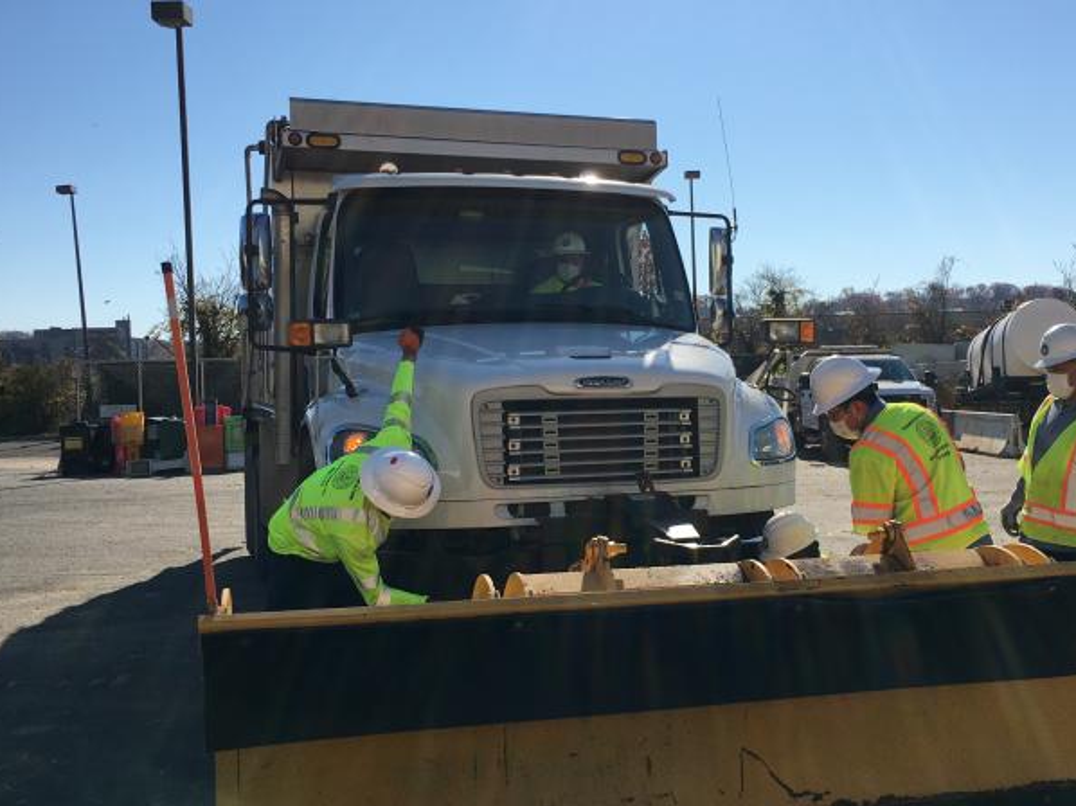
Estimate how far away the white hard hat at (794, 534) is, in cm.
455.5
